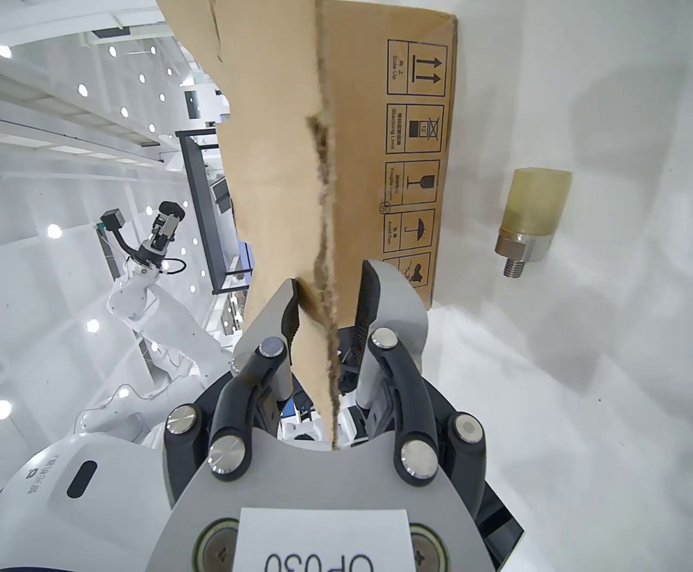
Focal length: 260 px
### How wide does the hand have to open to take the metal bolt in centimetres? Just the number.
2.6

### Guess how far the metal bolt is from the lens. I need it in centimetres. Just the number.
12.4

